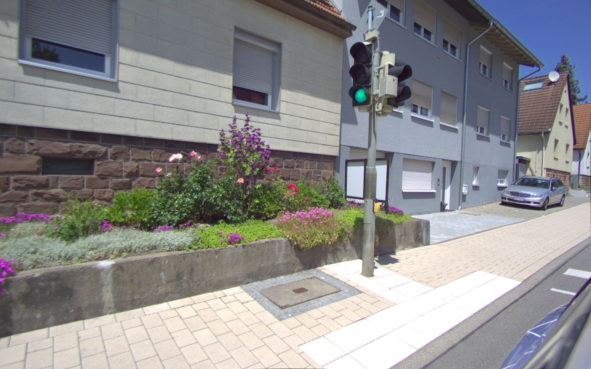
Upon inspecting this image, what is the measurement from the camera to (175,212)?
4.23 meters

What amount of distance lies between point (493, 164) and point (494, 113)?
8.10 ft

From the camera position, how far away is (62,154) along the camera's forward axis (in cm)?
464

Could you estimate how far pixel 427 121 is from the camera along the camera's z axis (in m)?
11.3

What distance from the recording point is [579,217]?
1164 cm

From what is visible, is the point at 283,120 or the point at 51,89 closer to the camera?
the point at 51,89

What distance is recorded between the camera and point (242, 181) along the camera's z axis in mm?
5229

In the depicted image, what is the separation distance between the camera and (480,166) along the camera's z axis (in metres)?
14.5

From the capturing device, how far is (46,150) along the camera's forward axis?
14.9ft

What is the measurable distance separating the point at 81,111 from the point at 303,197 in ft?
12.2

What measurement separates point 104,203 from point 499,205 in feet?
52.3

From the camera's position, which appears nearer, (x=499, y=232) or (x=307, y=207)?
(x=307, y=207)

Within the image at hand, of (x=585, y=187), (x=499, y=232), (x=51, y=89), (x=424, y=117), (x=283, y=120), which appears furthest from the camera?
(x=585, y=187)

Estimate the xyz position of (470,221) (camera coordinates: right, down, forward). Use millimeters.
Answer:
(5765, 1260, 9837)

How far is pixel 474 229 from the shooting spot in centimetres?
840

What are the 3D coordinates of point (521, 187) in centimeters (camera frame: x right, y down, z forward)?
(1084, 29, 1440)

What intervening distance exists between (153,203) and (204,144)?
6.87 feet

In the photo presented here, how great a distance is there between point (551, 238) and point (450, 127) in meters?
5.93

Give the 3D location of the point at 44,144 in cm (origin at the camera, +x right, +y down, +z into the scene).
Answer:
(-364, -52, 450)

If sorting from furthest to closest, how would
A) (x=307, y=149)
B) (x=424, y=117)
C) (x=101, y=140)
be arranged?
(x=424, y=117), (x=307, y=149), (x=101, y=140)

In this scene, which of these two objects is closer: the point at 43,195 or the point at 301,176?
the point at 43,195

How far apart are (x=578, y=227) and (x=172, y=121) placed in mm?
11884

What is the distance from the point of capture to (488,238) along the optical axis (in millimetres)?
7313
